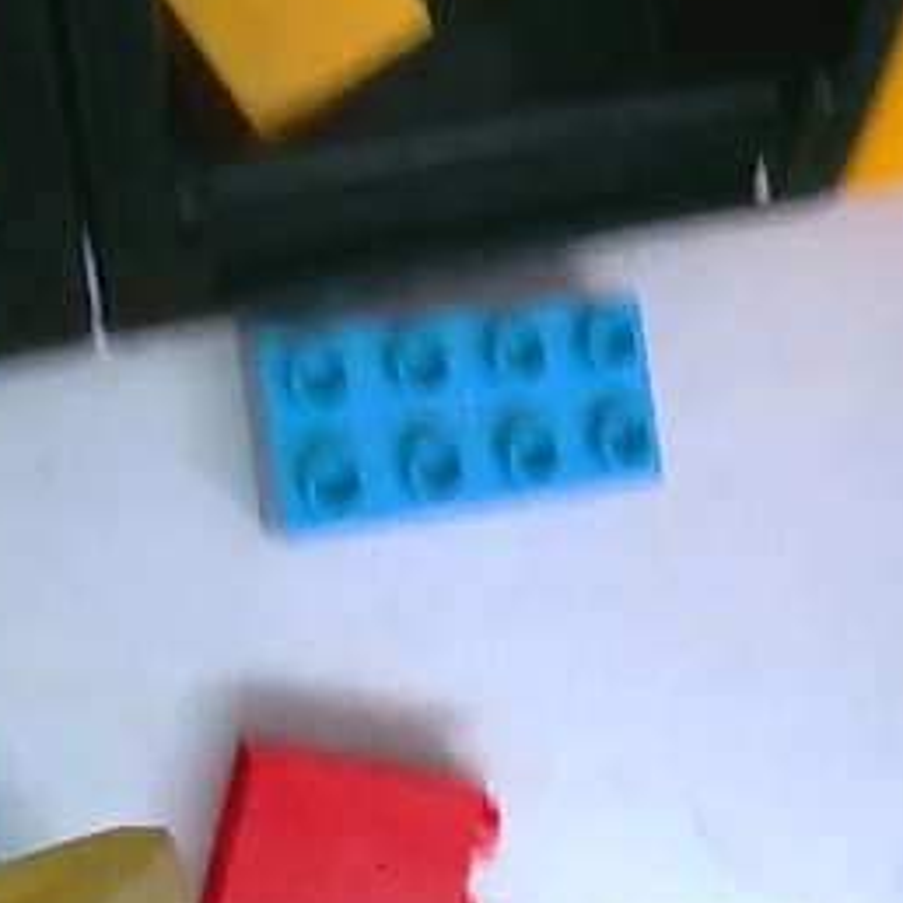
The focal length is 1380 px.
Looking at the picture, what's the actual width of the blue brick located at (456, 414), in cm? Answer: Maybe 3.2 cm.
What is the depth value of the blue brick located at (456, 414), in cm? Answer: The camera is 21.6 cm from the blue brick located at (456, 414).
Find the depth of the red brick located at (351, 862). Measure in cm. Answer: Looks like 21.0 cm.
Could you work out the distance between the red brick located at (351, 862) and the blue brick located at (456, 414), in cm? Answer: Roughly 7.0 cm.
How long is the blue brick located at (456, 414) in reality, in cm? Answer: About 6.5 cm, I think.
